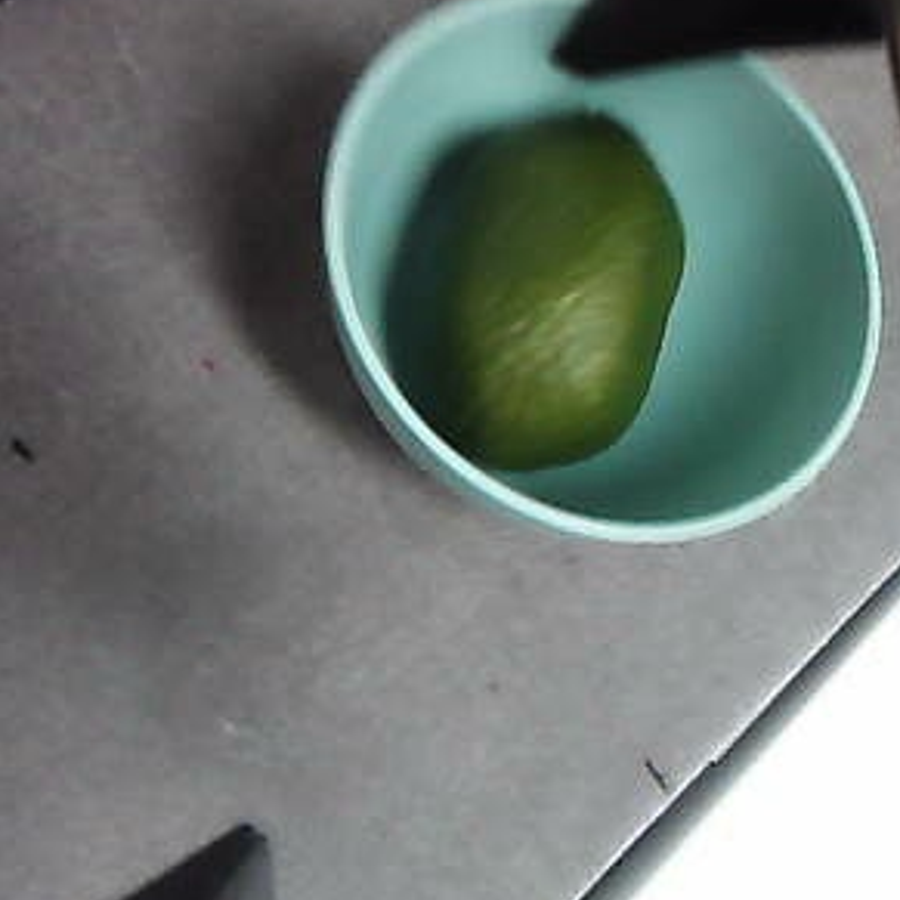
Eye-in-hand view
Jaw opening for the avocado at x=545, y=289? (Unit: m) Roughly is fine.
Maybe 0.05 m.
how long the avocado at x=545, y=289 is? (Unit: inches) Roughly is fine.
I'd put the avocado at x=545, y=289 at 3 in.
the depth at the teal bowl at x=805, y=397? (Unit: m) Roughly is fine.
It's roughly 0.32 m from the lens.
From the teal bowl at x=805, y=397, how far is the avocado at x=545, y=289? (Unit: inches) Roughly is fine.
I get 3 in.
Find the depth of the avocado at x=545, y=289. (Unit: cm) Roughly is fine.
Approximately 30 cm.
